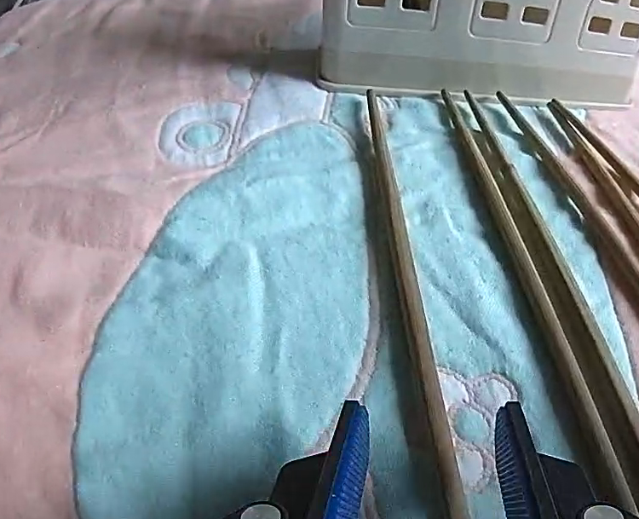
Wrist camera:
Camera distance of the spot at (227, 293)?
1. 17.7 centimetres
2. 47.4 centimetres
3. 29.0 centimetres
1. 17.7 centimetres
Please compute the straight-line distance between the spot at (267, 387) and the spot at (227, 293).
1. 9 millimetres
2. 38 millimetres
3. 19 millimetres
2. 38 millimetres
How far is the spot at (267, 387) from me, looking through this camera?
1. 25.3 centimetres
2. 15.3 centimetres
2. 15.3 centimetres
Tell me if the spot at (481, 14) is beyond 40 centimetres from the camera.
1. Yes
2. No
2. No
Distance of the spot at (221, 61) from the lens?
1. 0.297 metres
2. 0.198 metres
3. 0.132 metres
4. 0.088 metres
1. 0.297 metres
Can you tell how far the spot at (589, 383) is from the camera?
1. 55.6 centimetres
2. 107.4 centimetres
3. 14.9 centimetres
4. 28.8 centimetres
3. 14.9 centimetres
